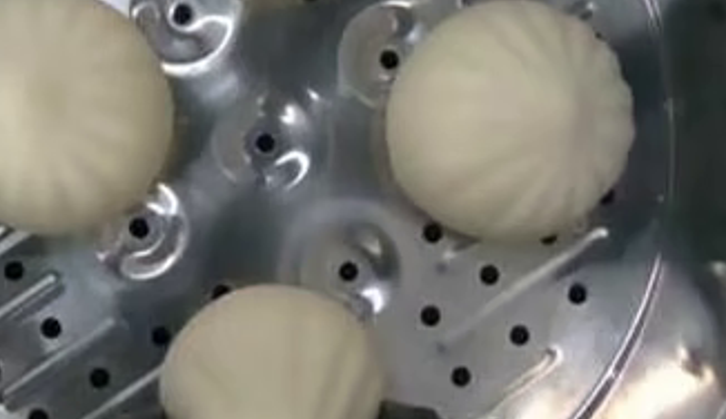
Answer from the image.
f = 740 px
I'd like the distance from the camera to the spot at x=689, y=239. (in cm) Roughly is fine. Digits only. 24
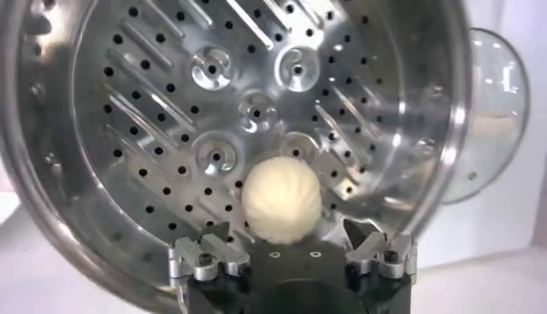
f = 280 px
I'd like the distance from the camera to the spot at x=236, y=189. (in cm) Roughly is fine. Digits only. 26
